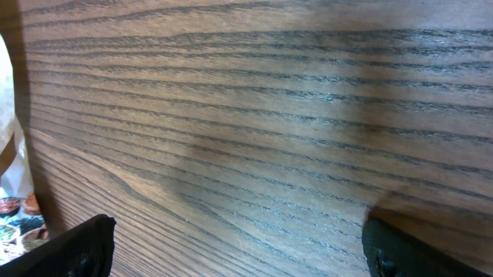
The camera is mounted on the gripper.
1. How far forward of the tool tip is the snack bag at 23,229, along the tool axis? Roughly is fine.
Approx. 7 cm.
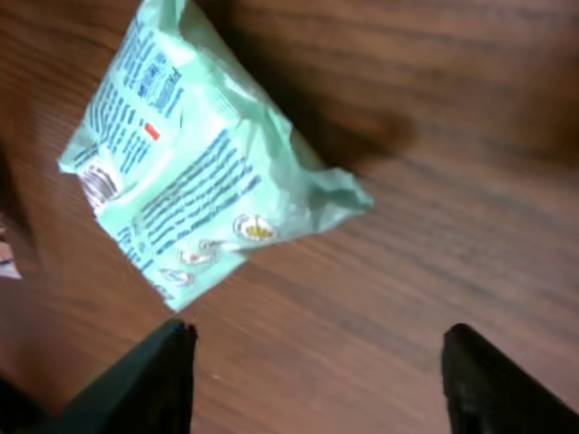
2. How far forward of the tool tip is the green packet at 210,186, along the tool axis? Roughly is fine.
Approx. 4 cm.
